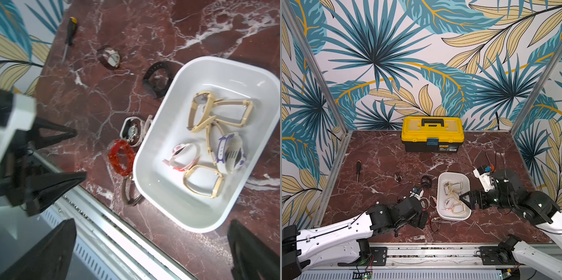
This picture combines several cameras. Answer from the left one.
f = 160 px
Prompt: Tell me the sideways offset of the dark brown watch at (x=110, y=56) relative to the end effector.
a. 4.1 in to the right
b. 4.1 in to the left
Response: b

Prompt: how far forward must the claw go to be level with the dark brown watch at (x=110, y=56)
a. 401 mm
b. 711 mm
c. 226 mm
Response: a

